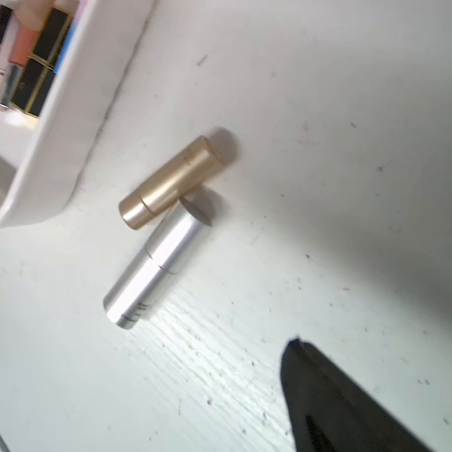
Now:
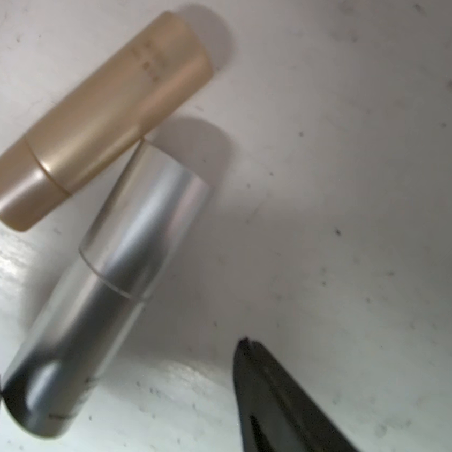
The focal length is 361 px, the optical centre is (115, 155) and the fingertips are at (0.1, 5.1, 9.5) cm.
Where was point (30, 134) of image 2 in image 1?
[140, 187]
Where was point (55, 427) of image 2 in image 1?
[126, 323]
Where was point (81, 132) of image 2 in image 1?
[158, 188]
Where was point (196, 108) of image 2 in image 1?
[212, 184]
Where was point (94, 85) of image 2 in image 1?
[165, 168]
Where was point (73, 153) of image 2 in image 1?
[155, 198]
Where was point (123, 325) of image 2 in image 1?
[165, 285]
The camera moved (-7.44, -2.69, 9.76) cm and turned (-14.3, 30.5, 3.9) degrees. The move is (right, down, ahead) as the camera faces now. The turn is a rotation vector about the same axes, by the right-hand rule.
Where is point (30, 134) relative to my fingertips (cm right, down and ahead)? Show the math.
In image 1: (140, 187)
Lens distortion: small
Corrected for the turn = (140, 187) rotated by (14.3, -30.5, -3.9) degrees = (-68, 98)
Disparity in x = -68 - 30 = -98 px
Pixels from centre = -68 - 115 = -183 px
Depth = (focal length · move right - pixels from centre · move ahead) / disparity = (361 · (-7.44) - (-183) · 9.76) / (-98) = (-2685.84 - (-1786.08)) / (-98) = -899.76 / (-98) = 9.2 cm
Right of the camera = (x - centre x) · depth / focal length = (30 - 115) · 9.2 / 361 = -2.2 cm
Down from the camera = (y - centre y) · depth / focal length = (134 - 155) · 9.2 / 361 = -0.5 cm
Offset = (right, down, depth) - fingertips = (-2.2, -0.5, 9.2) - (0.1, 5.1, 9.5) = (-2.3, -5.6, -0.3) cm
Between the fingers? no
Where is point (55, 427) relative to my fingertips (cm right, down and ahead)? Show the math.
In image 1: (126, 323)
Lens distortion: small
Corrected for the turn = (126, 323) rotated by (14.3, -30.5, -3.9) degrees = (-66, 241)
Disparity in y = 241 - 427 = -186 px
Pixels from centre = 241 - 155 = 86 px
Depth = (focal length · move down - pixels from centre · move ahead) / disparity = (361 · (-2.69) - 86 · 9.76) / (-186) = (-971.09 - 839.36) / (-186) = -1810.45 / (-186) = 9.7 cm
Right of the camera ≈ -1.6 cm
Down from the camera ≈ 6.9 cm
Offset = (right, down, depth) - fingertips = (-1.6, 6.9, 9.7) - (0.1, 5.1, 9.5) = (-1.7, 1.8, 0.2) cm
Between the fingers? maybe
